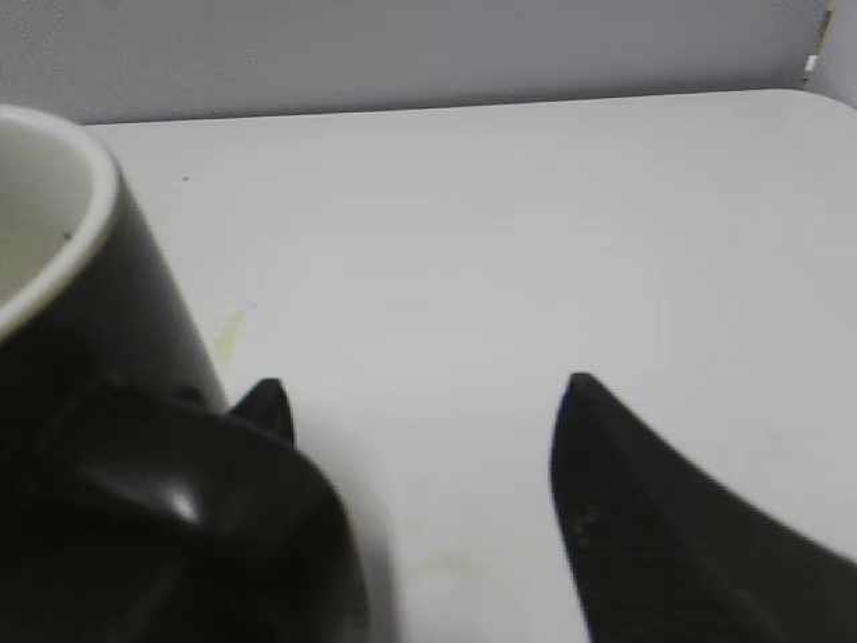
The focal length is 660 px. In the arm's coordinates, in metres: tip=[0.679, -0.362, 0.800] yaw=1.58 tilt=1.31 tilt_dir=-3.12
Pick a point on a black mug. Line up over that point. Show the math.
Black mug: pixel (141, 489)
Where the gripper would land: (429, 526)
Offset right in the picture ≈ -0.026 m
Offset up in the picture ≈ -0.041 m (measured parallel to the ground, though from here the point appears above the landing spot)
Picture right, in the arm's axes = (cos(yaw), sin(yaw)) = (cos(1.58), sin(1.58)) = (-0.009, 1.000)
Picture up, in the arm's axes = (-sin(yaw), cos(yaw)) = (-1.000, -0.009)
Move = offset right × picture right + offset up × picture up = -0.026 × (-0.009, 1.000) + (-0.041) × (-1.000, -0.009) = (0.041, -0.026) m
Target = tip + move = (0.679, -0.362) + (0.041, -0.026) = (0.720, -0.388) m
Length of the move = √(0.041² + (-0.026)²) = 0.049 m
Lined up before the move (within 0.02 m)? 0.049 ≥ 0.02, so no
